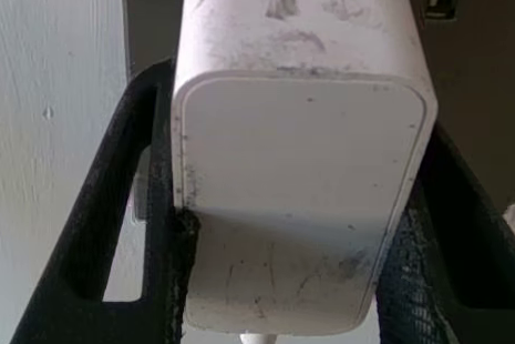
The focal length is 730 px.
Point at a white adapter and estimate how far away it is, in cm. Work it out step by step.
Pixel: (301, 95)
Endpoints: (173, 98), (436, 107)
Span in the image = √((436 - 173)² + (107 - 98)²) = 263 px
True span ≈ 3.3 cm
Depth = focal length · true span / span in the image = 730 · 3.3 / 263 = 9.2 cm
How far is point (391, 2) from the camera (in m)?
0.10
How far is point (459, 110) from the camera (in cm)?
15.5
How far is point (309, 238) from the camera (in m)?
0.11
